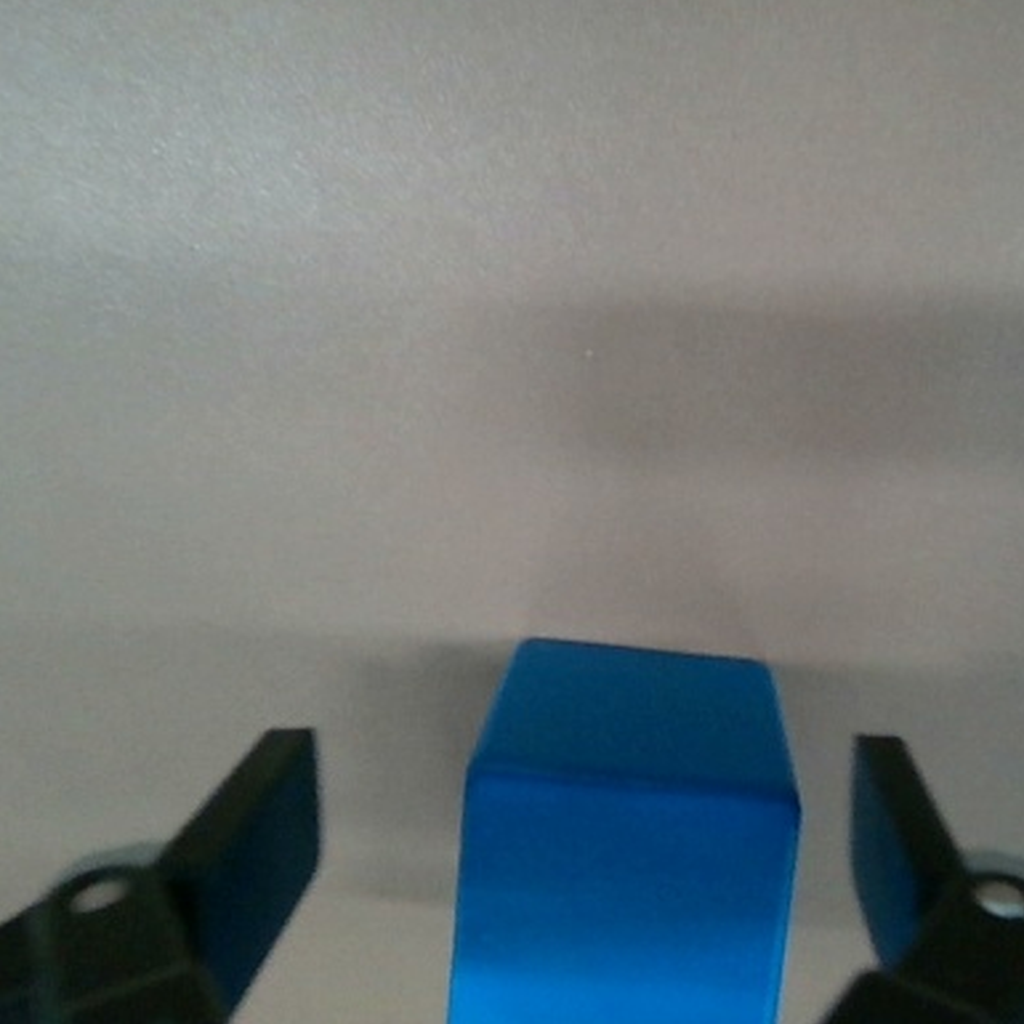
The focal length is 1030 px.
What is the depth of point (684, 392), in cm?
19.3
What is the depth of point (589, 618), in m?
0.200
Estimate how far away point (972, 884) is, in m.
0.110
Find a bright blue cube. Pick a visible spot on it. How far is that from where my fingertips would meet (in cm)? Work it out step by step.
Where the fingertips would meet: pixel (595, 769), depth ≈ 16.4 cm
Bright blue cube: pixel (626, 841), depth ≈ 15.4 cm
Ahead = object depth - fingertip depth = 15.4 - 16.4 = -1.0 cm
Right of the fingertips ≈ 0.5 cm
Down from the fingertips ≈ 0.7 cm
Straight-line distance = √(ahead² + right² + down²) = √((-1.0)² + 0.5² + 0.7²) = 1.3 cm
